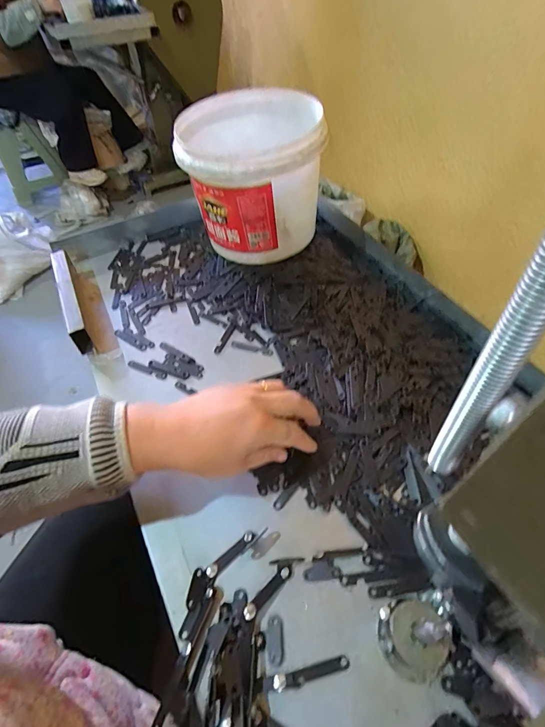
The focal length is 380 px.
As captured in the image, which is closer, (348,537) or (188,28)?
(348,537)

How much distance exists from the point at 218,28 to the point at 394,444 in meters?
2.35

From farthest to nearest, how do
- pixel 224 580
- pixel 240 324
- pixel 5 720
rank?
pixel 240 324, pixel 224 580, pixel 5 720

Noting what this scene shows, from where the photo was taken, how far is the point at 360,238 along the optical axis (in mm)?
544

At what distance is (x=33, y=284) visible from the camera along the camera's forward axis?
1707 mm

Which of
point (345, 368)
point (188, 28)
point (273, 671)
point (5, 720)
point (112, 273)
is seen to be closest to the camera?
point (5, 720)

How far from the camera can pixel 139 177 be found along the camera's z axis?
228.1 centimetres

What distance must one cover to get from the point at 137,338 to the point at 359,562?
0.34m

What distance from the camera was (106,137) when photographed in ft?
6.76

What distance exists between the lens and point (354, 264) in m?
0.52

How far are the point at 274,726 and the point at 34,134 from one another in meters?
2.71

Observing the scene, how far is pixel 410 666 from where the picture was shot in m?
0.26

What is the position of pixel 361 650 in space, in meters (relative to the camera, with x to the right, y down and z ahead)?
(0.063, 0.204, 0.270)

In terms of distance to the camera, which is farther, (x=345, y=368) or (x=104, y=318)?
(x=104, y=318)

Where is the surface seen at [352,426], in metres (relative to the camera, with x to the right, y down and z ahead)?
(0.079, 0.062, 0.373)

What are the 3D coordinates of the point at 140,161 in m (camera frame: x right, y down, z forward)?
(-0.768, -1.175, 2.218)

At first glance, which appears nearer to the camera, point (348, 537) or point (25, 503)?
point (25, 503)

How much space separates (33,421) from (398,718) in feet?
1.06

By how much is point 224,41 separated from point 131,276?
2.33m

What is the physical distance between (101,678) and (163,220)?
0.57 meters

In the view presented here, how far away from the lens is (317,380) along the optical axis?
41.3 cm

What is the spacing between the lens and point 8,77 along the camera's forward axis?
67.56 inches

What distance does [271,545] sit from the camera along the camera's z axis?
1.034ft
